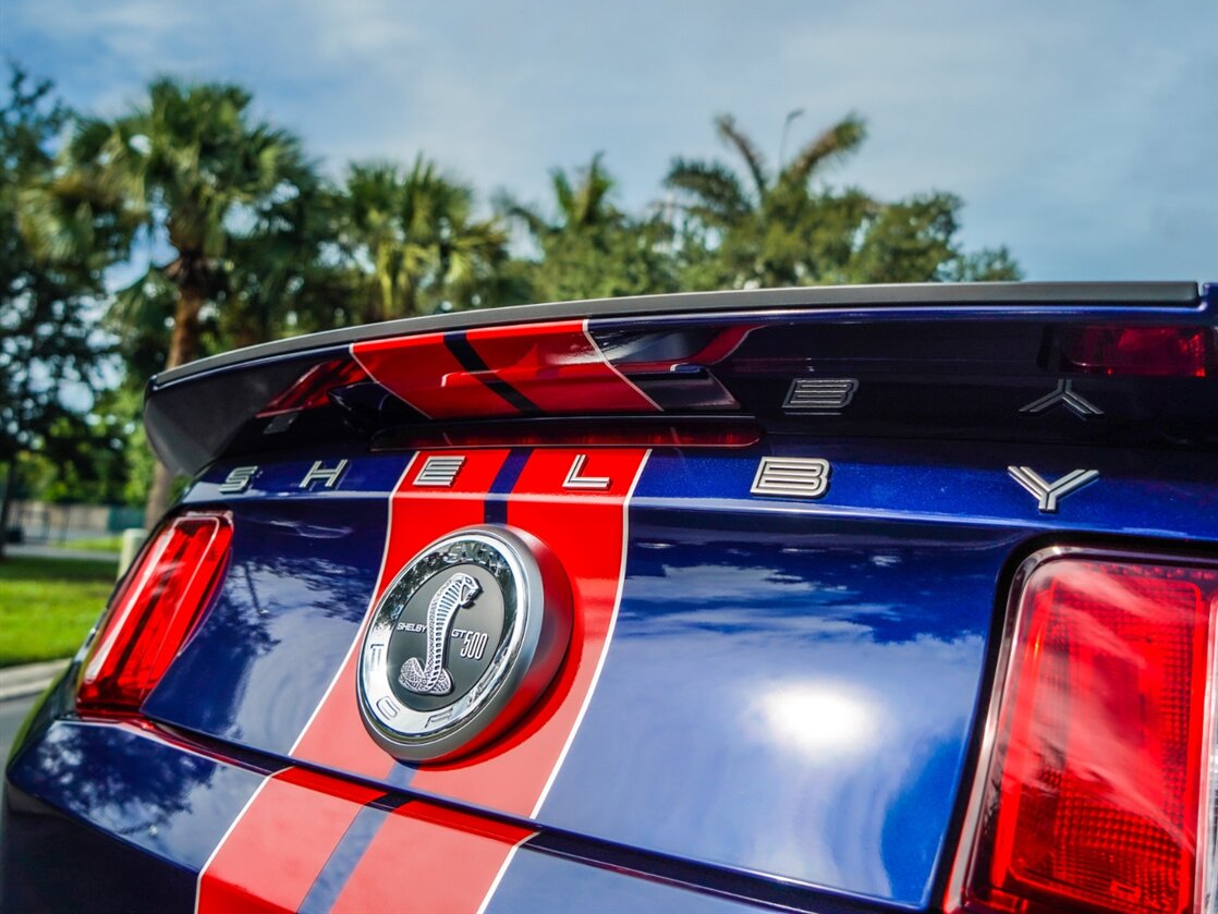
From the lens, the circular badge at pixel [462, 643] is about 90 centimetres away.
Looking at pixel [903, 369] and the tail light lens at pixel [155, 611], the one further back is the tail light lens at pixel [155, 611].
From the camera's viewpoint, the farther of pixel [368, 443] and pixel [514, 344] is pixel [368, 443].
